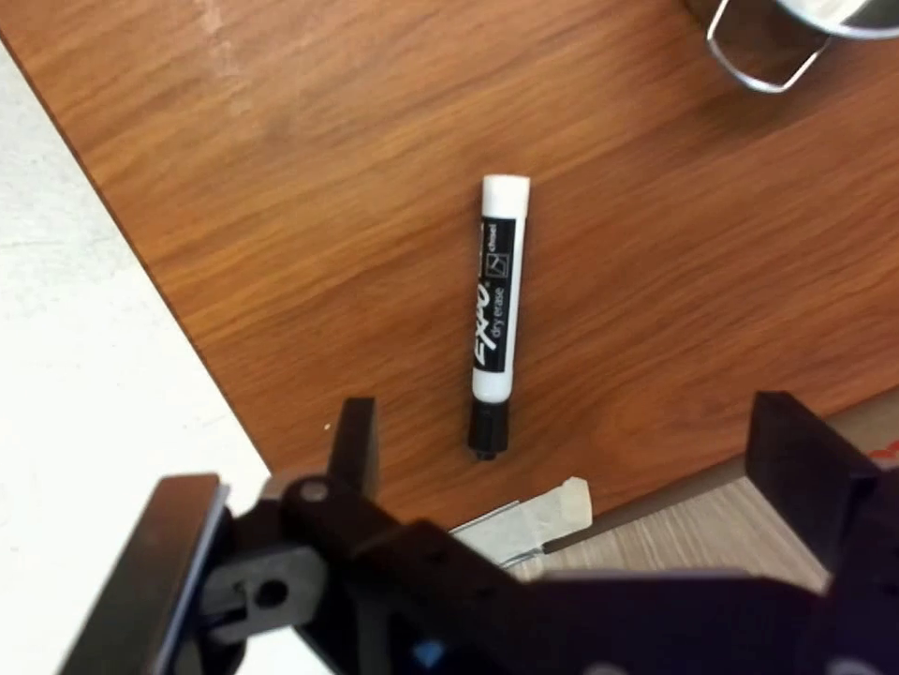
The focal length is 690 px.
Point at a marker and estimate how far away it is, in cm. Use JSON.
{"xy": [507, 188], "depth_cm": 26.5}
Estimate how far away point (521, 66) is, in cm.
26.5
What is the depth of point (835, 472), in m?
0.122
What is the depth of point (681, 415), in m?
0.305
